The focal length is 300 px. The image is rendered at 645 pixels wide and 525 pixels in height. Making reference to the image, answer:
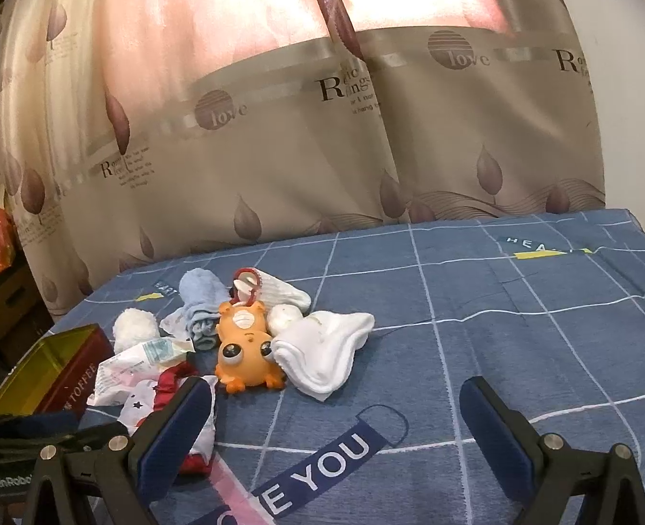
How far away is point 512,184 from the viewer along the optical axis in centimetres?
44.5

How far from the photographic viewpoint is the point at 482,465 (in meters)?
0.118

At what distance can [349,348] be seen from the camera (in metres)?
0.207

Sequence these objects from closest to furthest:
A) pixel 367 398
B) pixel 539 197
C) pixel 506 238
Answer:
pixel 367 398 < pixel 506 238 < pixel 539 197

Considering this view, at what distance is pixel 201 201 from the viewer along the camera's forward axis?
543mm

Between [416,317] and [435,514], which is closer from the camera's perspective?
[435,514]

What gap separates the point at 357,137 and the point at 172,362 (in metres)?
0.410

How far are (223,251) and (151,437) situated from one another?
0.538 metres

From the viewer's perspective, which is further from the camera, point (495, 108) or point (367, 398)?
point (495, 108)

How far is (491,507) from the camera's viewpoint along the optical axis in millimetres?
92

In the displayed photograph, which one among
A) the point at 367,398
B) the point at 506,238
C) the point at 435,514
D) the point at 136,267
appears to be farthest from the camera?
the point at 136,267

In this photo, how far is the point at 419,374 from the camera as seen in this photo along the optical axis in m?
0.200

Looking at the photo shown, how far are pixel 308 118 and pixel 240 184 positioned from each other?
0.565ft

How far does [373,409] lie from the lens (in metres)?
0.181

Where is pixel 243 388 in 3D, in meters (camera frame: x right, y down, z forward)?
(-0.060, 0.094, 0.202)

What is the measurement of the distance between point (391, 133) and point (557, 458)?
0.483 metres

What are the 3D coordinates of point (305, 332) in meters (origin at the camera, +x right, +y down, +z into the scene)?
(-0.013, 0.053, 0.220)

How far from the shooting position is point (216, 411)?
204 millimetres

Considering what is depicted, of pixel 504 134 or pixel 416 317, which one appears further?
pixel 504 134

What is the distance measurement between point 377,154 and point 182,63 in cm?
41.9

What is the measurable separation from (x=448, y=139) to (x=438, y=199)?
0.111 meters

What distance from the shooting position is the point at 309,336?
215 mm

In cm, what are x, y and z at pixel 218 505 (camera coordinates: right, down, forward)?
(-6.6, 14.4, 12.6)
